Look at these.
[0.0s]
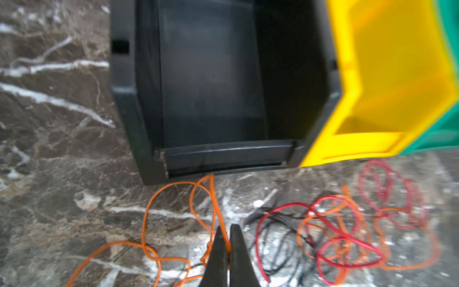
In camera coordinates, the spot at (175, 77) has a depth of 6in.
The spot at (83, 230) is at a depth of 5in.
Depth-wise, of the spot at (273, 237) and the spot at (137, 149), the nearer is the spot at (137, 149).
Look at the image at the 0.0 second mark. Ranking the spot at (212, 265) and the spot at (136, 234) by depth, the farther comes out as the spot at (136, 234).
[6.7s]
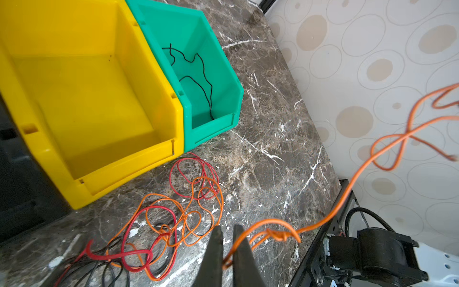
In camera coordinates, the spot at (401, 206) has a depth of 21in.
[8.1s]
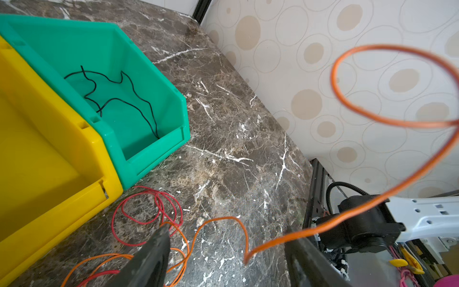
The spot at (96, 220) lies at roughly 7in from the camera.
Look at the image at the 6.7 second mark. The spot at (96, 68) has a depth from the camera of 8in.
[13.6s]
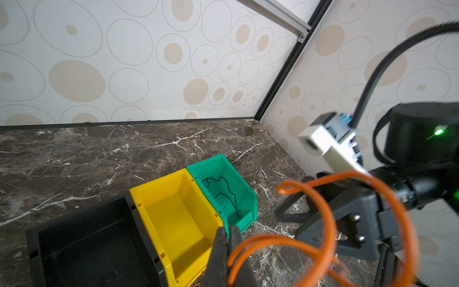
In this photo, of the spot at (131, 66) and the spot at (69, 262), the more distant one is the spot at (131, 66).
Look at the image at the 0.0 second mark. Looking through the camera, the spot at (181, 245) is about 5in away.
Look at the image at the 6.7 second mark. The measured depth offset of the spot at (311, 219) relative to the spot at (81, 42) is 8in.
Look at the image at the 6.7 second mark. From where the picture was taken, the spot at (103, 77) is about 9in away.
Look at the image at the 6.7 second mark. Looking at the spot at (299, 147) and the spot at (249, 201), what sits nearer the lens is the spot at (249, 201).
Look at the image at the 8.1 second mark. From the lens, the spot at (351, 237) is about 12in away.
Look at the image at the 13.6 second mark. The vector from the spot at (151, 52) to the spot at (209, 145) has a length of 12in.
